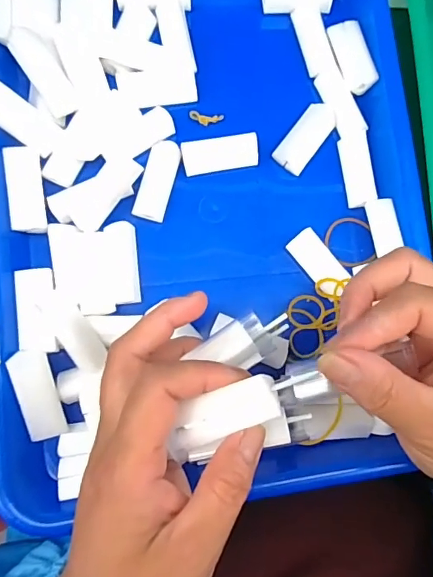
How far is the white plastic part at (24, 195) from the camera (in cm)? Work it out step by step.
Edges: (20, 146), (30, 233)
Physical size: about 4.8 cm
Size in pixels = sqrt((30 - 20)^2 + (233 - 146)^2) = 88 px
Focal length: about 460 px
Distance from the camera = focal length * physical size / size in pixels = 460 * 4.8 / 88 = 25.1 cm
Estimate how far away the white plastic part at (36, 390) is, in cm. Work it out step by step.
Edges: (22, 350), (49, 439)
Physical size: about 4.8 cm
Size in pixels = sqrt((49 - 22)^2 + (439 - 350)^2) = 93 px
Distance from the camera = focal length * physical size / size in pixels = 460 * 4.8 / 93 = 23.7 cm
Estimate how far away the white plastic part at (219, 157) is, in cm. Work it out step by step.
Edges: (182, 160), (258, 149)
Physical size: about 4.7 cm
Size in pixels = sqrt((258 - 182)^2 + (160 - 149)^2) = 77 px
Distance from the camera = focal length * physical size / size in pixels = 460 * 4.7 / 77 = 28.1 cm
